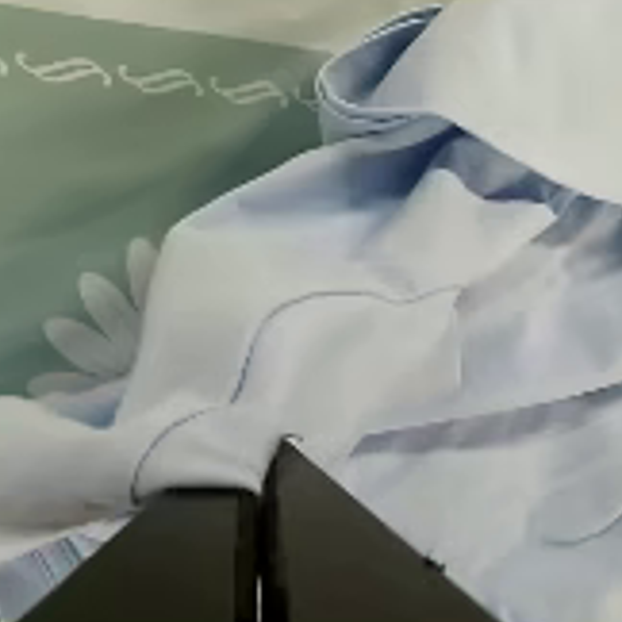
What's the depth to the spot at pixel (63,366)? (in inches) Answer: Roughly 12.4 inches.
What distance is the spot at pixel (255,151) from the camera at? (in inches) Answer: Roughly 13.5 inches.
How far from the camera would you say the spot at pixel (435,512) is? (in inches) Answer: Roughly 15.6 inches.
I need to know: is the spot at pixel (516,493) nearer the camera than the spot at pixel (147,243) is? Write 1 for yes and 0 for no. Answer: 0
The spot at pixel (435,512) and the spot at pixel (47,36): distance? (in inches) Answer: Roughly 9.6 inches.
How much more distant than the spot at pixel (47,36) is the spot at pixel (608,558)? (in inches) Answer: Roughly 4.9 inches.
Using depth, how far is the spot at pixel (516,493) from the spot at pixel (63,366)? (in inches) Answer: Roughly 8.4 inches.
